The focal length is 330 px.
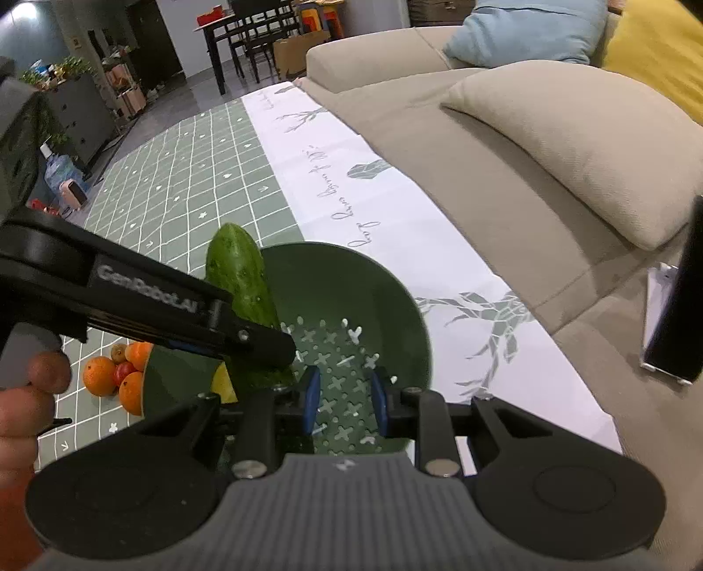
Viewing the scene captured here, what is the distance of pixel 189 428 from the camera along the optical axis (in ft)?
0.231

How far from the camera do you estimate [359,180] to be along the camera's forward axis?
0.424 meters

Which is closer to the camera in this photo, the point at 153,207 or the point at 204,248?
the point at 204,248

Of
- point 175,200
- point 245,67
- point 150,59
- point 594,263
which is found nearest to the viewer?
point 594,263

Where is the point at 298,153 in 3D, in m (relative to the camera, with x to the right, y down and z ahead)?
(-0.081, -0.235, 0.503)

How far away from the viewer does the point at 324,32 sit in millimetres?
1890

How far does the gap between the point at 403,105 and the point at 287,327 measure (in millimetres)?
501

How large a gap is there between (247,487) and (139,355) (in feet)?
0.938

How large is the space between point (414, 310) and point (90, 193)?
2.674m

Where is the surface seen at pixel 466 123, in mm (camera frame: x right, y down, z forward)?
(197, -286, 466)

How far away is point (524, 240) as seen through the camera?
32.1cm

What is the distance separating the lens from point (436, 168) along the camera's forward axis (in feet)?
1.347

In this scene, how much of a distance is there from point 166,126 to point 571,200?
303.2cm

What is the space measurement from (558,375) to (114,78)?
5488 millimetres

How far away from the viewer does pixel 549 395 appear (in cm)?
21.6

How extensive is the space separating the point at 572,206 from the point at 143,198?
0.722m

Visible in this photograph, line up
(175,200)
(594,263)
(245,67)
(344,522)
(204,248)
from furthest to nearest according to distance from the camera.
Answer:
(245,67)
(175,200)
(204,248)
(594,263)
(344,522)

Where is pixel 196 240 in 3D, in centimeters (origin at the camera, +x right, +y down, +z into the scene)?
(-20.7, -7.6, 41.3)

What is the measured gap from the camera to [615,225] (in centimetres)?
26.2

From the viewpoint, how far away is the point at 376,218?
370 millimetres

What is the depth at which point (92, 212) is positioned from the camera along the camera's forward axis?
0.592m

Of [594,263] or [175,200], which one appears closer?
[594,263]

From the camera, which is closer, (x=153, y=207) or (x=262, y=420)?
(x=262, y=420)
